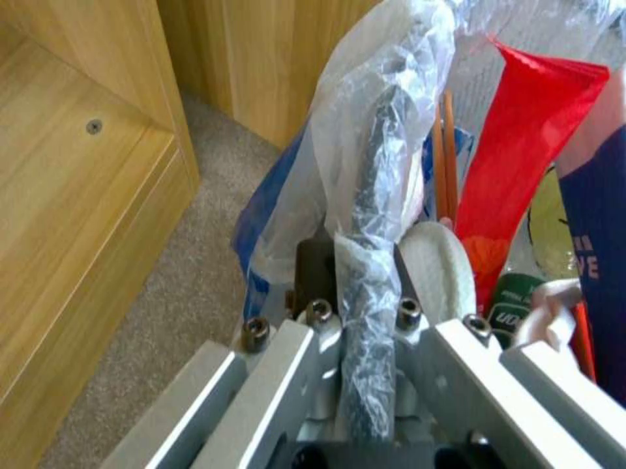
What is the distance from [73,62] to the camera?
1.067 ft

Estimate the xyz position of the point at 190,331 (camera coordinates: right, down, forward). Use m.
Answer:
(-0.136, 0.079, 0.356)

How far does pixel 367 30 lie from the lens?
12.9cm

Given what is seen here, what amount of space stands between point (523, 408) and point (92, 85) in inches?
15.94

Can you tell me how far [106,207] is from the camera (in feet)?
0.941

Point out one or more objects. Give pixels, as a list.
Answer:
- green-labelled bottle (511, 306)
- white slipper (437, 269)

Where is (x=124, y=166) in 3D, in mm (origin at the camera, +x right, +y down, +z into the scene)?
(-179, -51, 303)

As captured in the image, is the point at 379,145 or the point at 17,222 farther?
the point at 17,222

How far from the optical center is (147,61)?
0.264 meters

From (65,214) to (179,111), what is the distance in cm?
12.2

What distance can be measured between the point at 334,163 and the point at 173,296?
0.995ft

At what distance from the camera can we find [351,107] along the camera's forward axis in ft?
0.375

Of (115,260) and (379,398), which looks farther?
(115,260)

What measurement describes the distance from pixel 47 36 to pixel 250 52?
0.199 metres

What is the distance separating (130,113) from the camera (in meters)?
0.323

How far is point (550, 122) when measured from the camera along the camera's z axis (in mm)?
129

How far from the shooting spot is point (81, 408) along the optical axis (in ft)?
1.029

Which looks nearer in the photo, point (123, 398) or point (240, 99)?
point (123, 398)
